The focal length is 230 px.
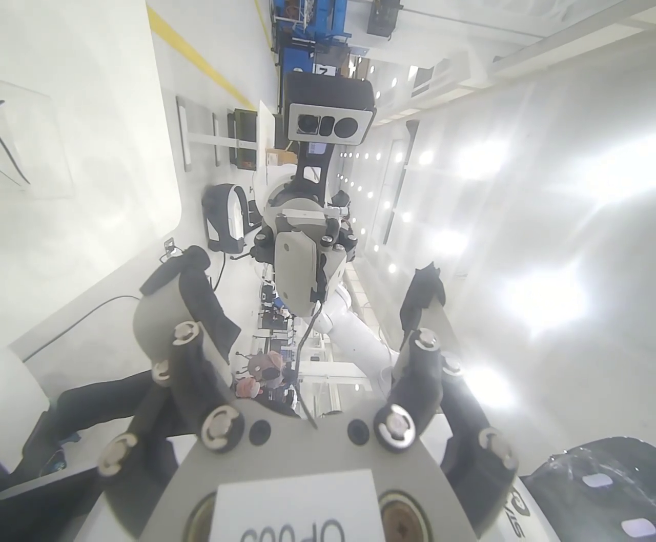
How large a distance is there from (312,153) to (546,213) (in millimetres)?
4668

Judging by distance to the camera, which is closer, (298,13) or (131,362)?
(131,362)

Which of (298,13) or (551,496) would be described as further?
(298,13)

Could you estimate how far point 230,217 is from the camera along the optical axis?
7.376ft

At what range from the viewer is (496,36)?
392.5cm

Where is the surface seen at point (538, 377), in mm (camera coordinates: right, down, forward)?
(3265, 1581, 3353)

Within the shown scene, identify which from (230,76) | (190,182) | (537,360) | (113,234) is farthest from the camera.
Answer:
(537,360)

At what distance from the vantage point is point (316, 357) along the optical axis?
19.088ft

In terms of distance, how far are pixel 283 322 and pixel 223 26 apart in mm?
4899

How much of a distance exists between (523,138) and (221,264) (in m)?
4.995

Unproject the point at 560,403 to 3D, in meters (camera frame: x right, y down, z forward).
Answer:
(3.326, 1.814, 3.107)

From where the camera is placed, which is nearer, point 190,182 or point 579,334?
point 190,182

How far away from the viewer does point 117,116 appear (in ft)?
1.124

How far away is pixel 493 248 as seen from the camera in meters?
4.011

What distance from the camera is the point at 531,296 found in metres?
3.492

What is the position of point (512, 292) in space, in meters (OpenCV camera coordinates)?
(3.204, 0.381, 3.728)

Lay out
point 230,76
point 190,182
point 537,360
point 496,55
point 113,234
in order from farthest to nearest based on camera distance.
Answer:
point 496,55
point 537,360
point 230,76
point 190,182
point 113,234

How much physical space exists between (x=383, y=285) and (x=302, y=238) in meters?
6.482

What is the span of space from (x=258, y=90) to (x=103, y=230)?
4.543 meters

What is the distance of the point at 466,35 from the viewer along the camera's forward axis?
435.6 centimetres

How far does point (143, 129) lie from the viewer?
15.76 inches

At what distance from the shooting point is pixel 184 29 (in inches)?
65.92

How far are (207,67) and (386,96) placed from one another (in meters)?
5.651
